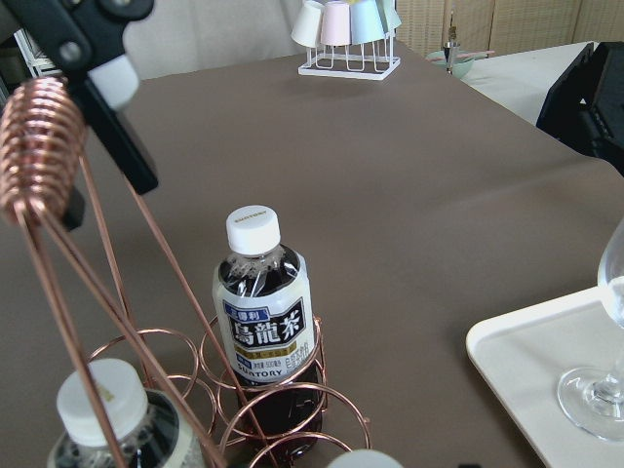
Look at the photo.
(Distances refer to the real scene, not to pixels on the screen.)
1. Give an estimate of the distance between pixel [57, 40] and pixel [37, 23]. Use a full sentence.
Measured point to point, pixel [57, 40] and pixel [37, 23] are 0.3 in apart.
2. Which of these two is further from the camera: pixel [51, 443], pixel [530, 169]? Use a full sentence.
Between pixel [51, 443] and pixel [530, 169], the object deeper in the scene is pixel [530, 169].
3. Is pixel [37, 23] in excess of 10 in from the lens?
no
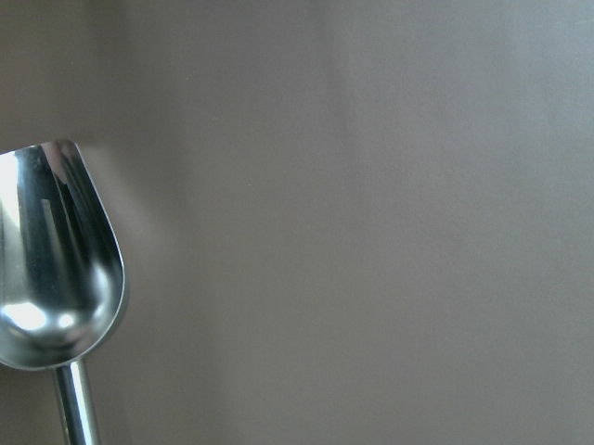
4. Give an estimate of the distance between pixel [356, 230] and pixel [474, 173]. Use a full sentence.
Measured point to point, pixel [356, 230] and pixel [474, 173] are 3.7 in apart.
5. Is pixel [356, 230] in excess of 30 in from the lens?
no
